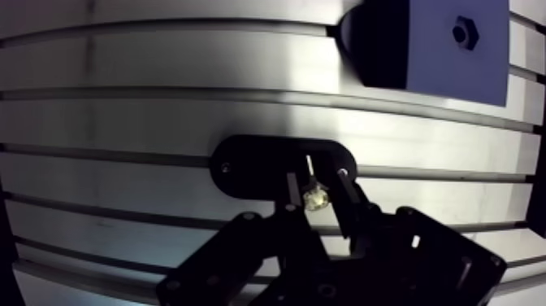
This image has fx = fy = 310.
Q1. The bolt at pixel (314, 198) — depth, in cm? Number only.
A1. 18.4

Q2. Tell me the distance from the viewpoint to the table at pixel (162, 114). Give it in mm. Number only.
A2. 218

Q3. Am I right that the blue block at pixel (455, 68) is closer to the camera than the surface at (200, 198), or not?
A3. yes

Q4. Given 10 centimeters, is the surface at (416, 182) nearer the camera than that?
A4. no

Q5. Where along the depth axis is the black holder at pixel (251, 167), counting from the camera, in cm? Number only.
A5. 21.4

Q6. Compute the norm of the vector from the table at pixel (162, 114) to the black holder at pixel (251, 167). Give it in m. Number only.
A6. 0.075

